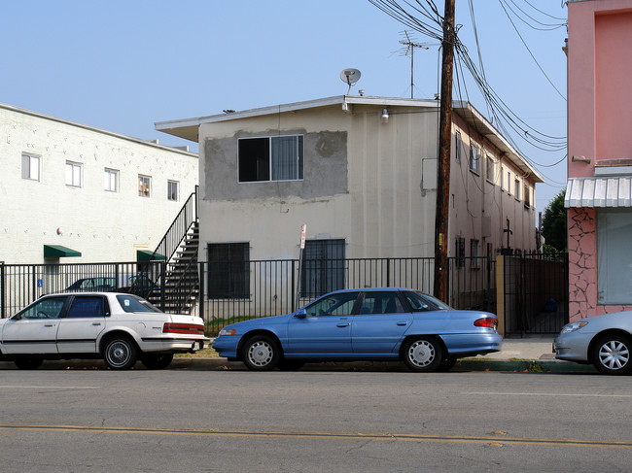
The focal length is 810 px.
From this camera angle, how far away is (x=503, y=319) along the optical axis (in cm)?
1867

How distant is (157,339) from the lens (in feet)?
49.4

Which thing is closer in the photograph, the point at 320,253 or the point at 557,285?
the point at 320,253

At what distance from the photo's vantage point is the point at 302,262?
72.6ft

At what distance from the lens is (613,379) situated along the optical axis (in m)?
12.2

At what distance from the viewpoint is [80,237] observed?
35.2m

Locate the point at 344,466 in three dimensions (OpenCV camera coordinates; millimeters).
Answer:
(231, 1859, 6570)

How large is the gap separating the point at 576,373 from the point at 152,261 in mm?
11916

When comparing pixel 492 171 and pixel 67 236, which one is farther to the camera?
pixel 67 236

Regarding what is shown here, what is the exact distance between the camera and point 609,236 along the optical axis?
17.3 meters

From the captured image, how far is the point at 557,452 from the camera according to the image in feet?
22.8

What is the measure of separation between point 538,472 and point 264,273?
54.3ft

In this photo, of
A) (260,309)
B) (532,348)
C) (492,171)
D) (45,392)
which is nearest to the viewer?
(45,392)

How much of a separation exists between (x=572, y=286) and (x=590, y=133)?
3.28 metres

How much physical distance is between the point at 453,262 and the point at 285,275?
15.4 ft

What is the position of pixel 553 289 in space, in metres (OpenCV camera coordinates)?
(8.94, 2.01, 30.64)

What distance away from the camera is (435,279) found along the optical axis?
57.0ft

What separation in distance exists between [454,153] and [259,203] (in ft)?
19.0

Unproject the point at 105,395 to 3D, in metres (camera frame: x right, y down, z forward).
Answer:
(-2.82, 2.14, 10.93)

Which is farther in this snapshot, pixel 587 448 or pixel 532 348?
pixel 532 348

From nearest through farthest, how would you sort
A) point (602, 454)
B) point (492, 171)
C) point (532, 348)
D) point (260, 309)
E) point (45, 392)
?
1. point (602, 454)
2. point (45, 392)
3. point (532, 348)
4. point (260, 309)
5. point (492, 171)

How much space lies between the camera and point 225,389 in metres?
11.4

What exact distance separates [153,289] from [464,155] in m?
9.90
